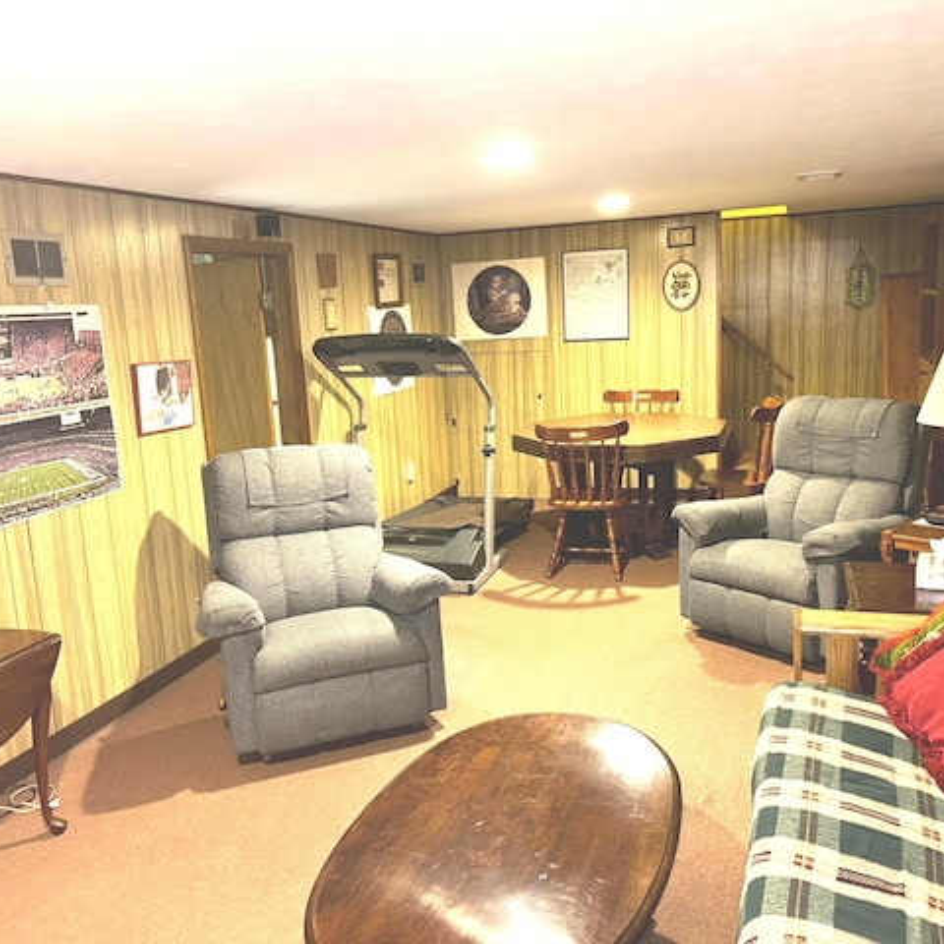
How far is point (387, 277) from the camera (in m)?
6.242
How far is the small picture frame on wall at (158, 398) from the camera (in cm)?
405.5
